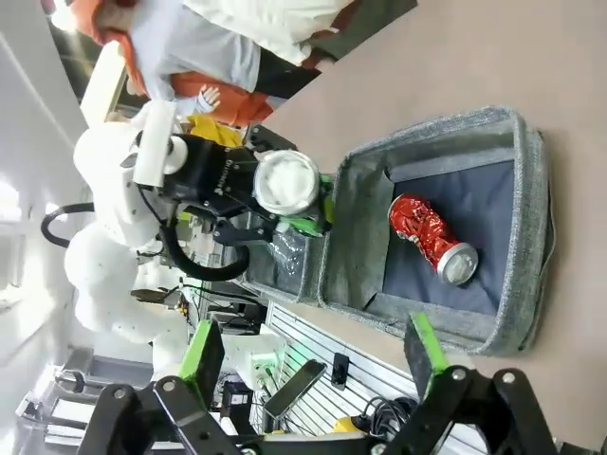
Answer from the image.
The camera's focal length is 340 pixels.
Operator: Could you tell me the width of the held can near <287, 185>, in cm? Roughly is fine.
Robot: 6
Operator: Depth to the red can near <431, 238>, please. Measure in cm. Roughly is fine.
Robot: 36
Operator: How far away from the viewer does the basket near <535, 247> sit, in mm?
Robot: 242
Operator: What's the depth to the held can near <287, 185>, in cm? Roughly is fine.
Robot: 28
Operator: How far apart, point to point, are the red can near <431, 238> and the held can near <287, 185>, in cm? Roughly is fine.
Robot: 18
